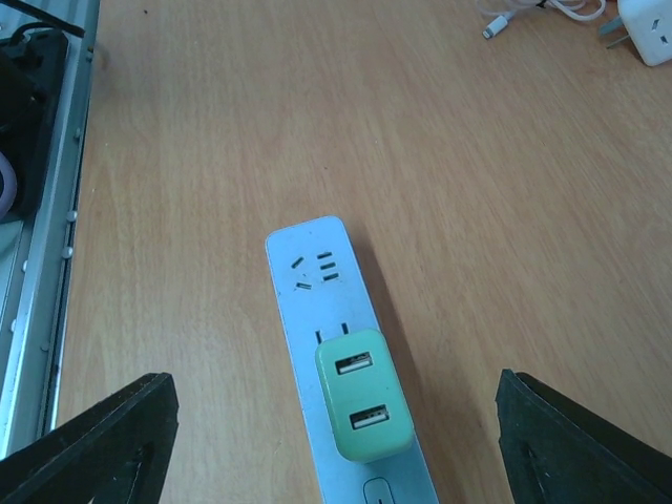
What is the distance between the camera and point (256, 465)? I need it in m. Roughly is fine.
0.19 m
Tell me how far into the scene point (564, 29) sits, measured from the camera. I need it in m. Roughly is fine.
0.31 m
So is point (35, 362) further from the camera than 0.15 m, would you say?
yes
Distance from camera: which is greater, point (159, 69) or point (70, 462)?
point (159, 69)
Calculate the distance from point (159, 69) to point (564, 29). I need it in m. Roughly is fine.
0.32 m
